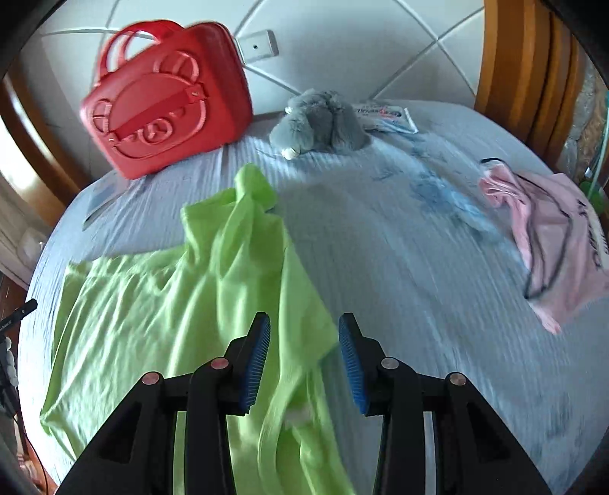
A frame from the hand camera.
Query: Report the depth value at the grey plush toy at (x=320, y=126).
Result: 11 inches.
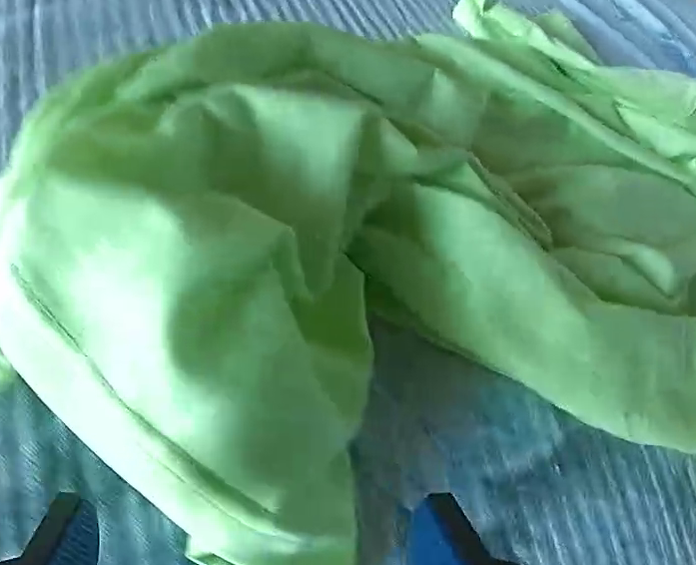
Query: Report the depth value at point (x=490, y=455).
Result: 8 inches.
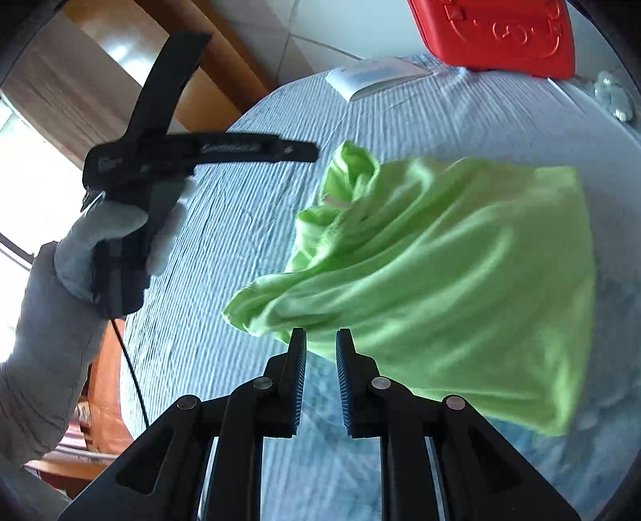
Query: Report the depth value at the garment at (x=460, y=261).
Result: 6 inches.
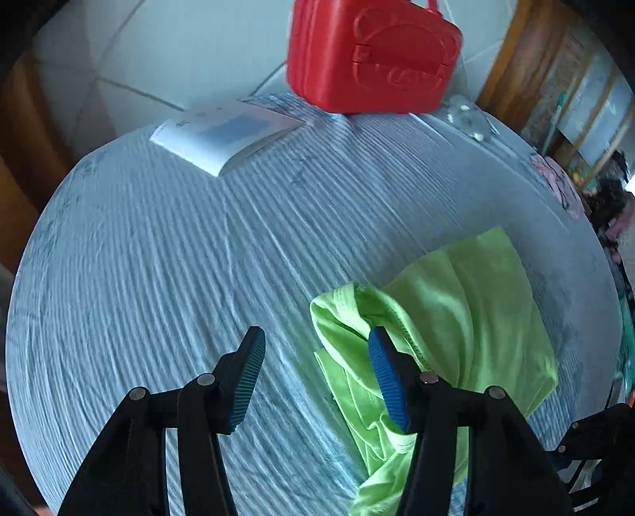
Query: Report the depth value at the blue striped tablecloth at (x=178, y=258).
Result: 8 inches.
